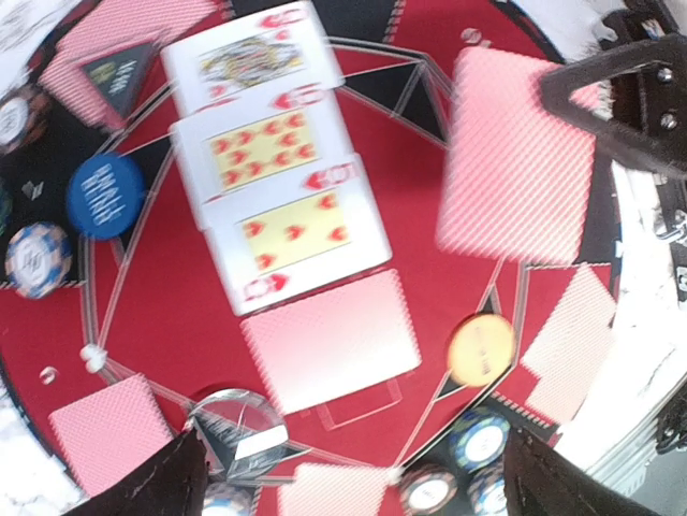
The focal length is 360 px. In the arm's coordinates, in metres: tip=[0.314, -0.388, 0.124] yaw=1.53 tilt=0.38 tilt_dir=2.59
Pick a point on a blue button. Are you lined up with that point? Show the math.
Blue button: at (105, 194)
Spot straight below the gripper: (316, 342)
Offset right in the picture ≈ -0.118 m
Offset up in the picture ≈ 0.087 m
Picture right, in the arm's axes = (cos(yaw), sin(yaw)) = (cos(1.53), sin(1.53)) = (0.041, 0.999)
Picture up, in the arm's axes = (-sin(yaw), cos(yaw)) = (-0.999, 0.041)
Move = offset right × picture right + offset up × picture up = -0.118 × (0.041, 0.999) + 0.087 × (-0.999, 0.041) = (-0.092, -0.114) m
Goal = tip + move = (0.314, -0.388) + (-0.092, -0.114) = (0.222, -0.502) m
Distance to move = √((-0.092)² + (-0.114)²) = 0.146 m
Lined up (within 0.02 m)? 0.146 ≥ 0.02, so no
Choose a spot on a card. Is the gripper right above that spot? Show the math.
Card: at (275, 48)
Spot straight below the gripper: (316, 342)
Offset right in the picture ≈ -0.022 m
Offset up in the picture ≈ 0.167 m
Picture right, in the arm's axes = (cos(yaw), sin(yaw)) = (cos(1.53), sin(1.53)) = (0.041, 0.999)
Picture up, in the arm's axes = (-sin(yaw), cos(yaw)) = (-0.999, 0.041)
Move = offset right × picture right + offset up × picture up = -0.022 × (0.041, 0.999) + 0.167 × (-0.999, 0.041) = (-0.168, -0.015) m
Goal = tip + move = (0.314, -0.388) + (-0.168, -0.015) = (0.146, -0.403) m
Distance to move = √((-0.168)² + (-0.015)²) = 0.169 m
Lined up (within 0.02 m)? 0.169 ≥ 0.02, so no
